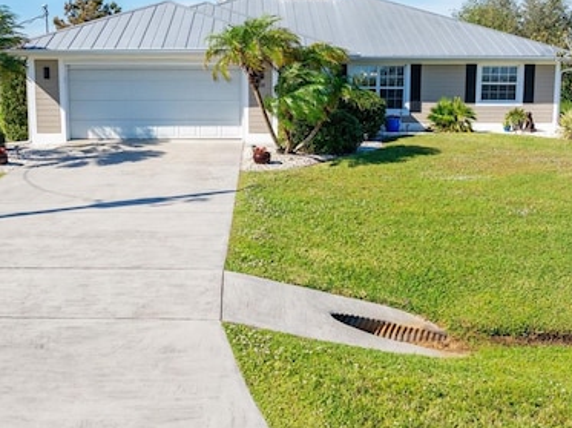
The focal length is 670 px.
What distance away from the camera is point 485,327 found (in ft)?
20.3

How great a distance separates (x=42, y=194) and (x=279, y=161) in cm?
510

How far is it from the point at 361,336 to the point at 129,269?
8.47 feet

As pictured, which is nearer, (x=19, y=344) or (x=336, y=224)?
(x=19, y=344)

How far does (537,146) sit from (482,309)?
11.1 meters

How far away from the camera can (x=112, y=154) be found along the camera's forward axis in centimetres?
1525

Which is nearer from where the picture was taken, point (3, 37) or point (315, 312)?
point (315, 312)

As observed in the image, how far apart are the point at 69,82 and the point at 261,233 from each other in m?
10.6

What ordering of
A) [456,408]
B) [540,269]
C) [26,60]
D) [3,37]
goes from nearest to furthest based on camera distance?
[456,408] → [540,269] → [3,37] → [26,60]

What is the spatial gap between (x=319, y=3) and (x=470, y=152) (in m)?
10.0

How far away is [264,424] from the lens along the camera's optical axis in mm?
4137

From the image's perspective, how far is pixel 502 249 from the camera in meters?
8.11

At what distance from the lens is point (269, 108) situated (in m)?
14.3

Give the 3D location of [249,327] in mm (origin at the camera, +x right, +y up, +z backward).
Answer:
(-311, -947, -5649)

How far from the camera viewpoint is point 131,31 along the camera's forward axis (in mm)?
17498

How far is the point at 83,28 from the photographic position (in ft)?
58.3

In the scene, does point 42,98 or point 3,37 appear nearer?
point 3,37

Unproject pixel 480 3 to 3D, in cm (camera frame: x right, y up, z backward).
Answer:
(1228, 1328, -4236)

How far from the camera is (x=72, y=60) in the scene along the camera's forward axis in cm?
1667

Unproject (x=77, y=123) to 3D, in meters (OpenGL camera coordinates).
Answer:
(-5.45, 2.37, -17.23)

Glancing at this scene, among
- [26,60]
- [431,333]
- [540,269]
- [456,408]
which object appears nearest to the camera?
[456,408]

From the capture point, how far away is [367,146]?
16.5 m

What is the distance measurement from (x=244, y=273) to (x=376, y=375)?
2.50 metres
